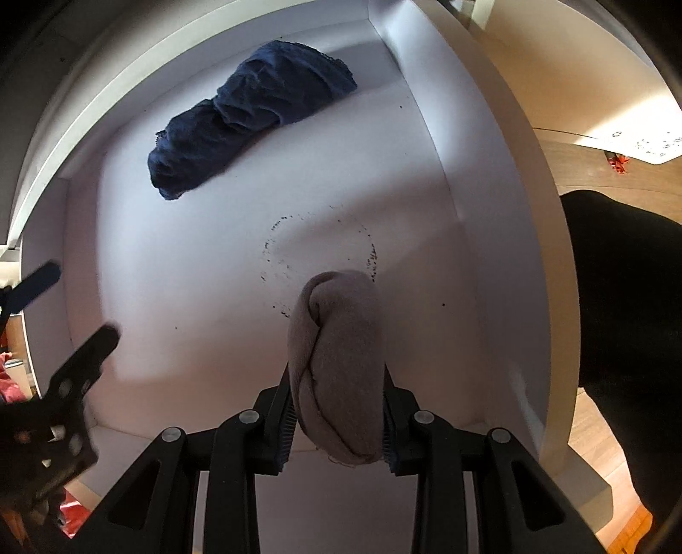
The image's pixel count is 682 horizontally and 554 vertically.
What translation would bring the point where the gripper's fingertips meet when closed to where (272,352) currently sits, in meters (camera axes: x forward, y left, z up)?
(0.016, 0.037, 0.003)

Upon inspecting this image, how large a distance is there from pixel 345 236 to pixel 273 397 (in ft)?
0.29

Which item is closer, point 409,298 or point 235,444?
point 235,444

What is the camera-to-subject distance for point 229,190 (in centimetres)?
14.6

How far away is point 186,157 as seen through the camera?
129mm

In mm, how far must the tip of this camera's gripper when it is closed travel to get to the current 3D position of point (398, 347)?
34

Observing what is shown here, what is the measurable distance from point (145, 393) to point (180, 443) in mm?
155

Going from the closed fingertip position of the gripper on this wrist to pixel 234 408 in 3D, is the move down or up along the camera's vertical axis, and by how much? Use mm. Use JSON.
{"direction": "down", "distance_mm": 37}

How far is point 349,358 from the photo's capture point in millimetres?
78

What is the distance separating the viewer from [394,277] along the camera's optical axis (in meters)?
0.14

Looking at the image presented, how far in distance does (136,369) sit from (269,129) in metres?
0.21

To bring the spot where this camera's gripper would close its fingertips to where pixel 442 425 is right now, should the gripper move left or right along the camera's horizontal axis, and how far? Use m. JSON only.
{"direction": "right", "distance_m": 0.033}

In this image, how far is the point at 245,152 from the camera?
5.68 inches

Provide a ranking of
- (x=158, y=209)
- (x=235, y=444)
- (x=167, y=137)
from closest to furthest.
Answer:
(x=235, y=444)
(x=167, y=137)
(x=158, y=209)

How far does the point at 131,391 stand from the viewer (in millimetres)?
166

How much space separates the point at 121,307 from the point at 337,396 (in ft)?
0.66

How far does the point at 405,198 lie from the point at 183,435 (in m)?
0.15

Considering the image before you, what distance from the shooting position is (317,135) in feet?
0.45

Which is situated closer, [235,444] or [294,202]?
[235,444]

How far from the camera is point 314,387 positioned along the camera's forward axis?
7.8cm

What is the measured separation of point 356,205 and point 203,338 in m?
0.12

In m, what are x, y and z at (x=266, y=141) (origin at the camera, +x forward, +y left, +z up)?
(0.142, 0.044, 0.098)

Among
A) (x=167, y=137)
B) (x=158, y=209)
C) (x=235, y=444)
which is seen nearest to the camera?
(x=235, y=444)

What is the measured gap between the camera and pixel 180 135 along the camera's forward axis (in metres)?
0.12

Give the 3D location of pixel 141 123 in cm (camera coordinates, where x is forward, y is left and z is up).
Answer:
(15.7, 18.6, 16.5)

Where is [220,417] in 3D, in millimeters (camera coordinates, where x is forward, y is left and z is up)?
(151, 78, -83)

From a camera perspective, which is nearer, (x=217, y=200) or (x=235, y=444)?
(x=235, y=444)
